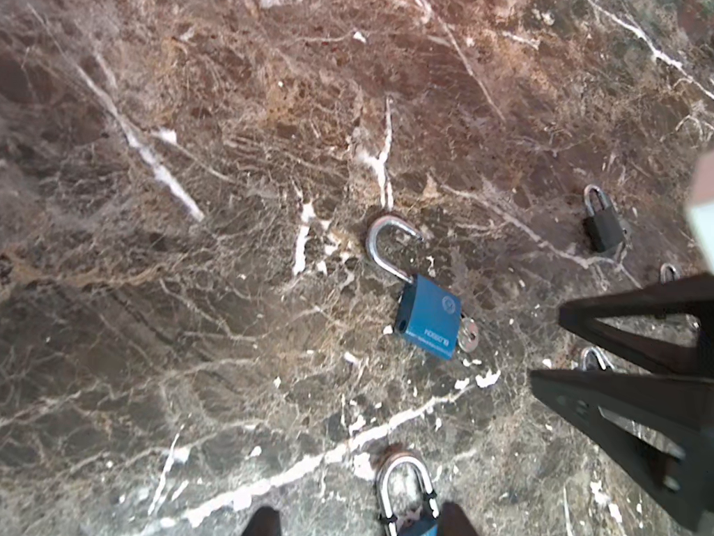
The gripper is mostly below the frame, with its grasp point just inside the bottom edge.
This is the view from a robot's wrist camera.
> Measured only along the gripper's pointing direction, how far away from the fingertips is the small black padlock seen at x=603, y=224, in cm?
Approx. 28.4 centimeters
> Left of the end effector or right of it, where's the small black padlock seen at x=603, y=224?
Right
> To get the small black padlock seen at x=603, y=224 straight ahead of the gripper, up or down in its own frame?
Down
